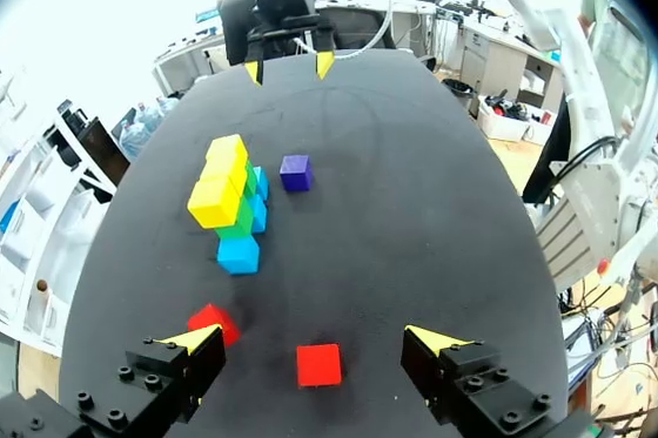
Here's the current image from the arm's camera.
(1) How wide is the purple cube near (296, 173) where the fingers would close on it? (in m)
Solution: 0.036 m
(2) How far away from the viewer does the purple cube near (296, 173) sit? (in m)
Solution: 0.266 m
